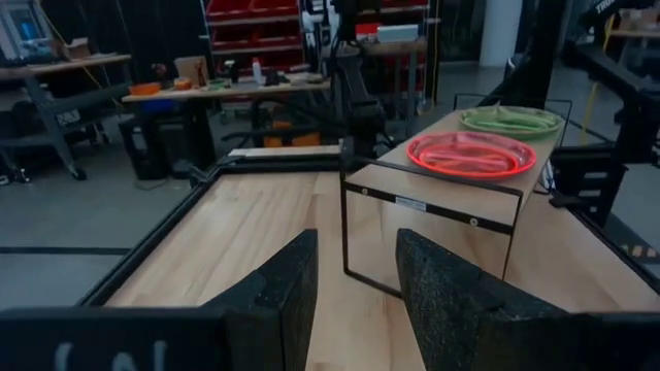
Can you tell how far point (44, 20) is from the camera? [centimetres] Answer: Roughly 401.6 cm
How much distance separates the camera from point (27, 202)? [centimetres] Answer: Roughly 280.9 cm
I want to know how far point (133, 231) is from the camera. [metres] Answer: Roughly 2.291 m
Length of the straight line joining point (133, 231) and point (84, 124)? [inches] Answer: Roughly 73.9 in
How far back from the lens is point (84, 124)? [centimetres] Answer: Roughly 339.3 cm
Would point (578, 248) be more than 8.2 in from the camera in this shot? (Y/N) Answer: Y
